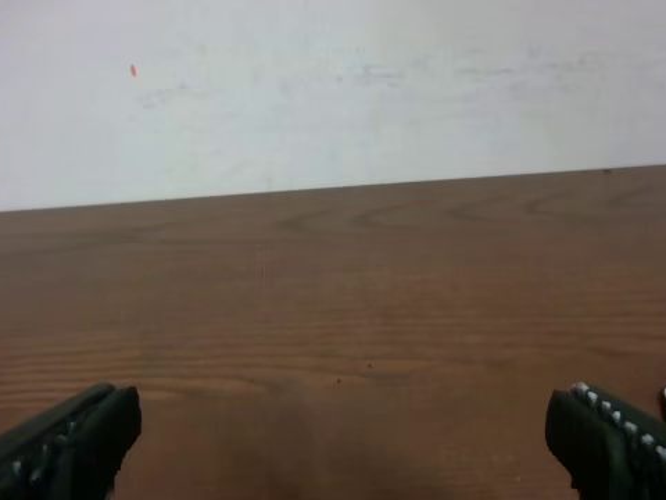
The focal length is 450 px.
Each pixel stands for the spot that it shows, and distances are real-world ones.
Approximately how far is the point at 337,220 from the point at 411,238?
9.6 centimetres

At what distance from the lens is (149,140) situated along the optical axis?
0.579 m

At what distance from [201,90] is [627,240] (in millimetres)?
511

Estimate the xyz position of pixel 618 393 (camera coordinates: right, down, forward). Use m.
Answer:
(0.192, 0.097, 0.295)

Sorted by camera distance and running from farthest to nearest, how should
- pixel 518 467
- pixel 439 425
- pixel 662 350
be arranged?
1. pixel 662 350
2. pixel 439 425
3. pixel 518 467

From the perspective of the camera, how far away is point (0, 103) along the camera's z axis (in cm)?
55.0

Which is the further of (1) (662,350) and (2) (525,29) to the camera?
(2) (525,29)

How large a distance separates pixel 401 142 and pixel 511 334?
32.2 centimetres

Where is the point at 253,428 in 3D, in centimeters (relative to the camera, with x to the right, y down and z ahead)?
(-5.2, 11.6, 29.4)

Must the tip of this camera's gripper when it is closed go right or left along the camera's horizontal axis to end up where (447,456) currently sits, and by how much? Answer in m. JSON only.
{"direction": "right", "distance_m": 0.067}

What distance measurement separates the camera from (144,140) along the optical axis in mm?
579

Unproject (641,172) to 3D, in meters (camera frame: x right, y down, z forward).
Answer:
(0.424, -0.106, 0.602)

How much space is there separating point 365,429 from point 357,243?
23.6 centimetres

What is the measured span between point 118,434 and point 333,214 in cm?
47.4

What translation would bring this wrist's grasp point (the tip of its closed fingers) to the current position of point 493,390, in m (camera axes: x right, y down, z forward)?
(0.108, 0.063, 0.210)

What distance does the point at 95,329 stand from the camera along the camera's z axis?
0.392 meters

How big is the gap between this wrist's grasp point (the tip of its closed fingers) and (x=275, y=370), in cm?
25.3

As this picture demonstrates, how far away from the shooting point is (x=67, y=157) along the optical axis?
585mm

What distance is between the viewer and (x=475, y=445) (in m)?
0.270

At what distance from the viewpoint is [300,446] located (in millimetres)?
280

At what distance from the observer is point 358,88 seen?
0.557 m

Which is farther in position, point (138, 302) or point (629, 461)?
point (138, 302)

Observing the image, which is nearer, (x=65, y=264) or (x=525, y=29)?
(x=65, y=264)

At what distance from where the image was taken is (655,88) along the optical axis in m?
0.571

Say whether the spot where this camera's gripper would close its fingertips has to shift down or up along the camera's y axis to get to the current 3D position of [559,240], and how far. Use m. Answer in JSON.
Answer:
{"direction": "up", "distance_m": 0.043}

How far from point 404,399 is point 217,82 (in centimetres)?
43.3

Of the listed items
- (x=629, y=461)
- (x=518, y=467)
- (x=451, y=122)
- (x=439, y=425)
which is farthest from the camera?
(x=451, y=122)
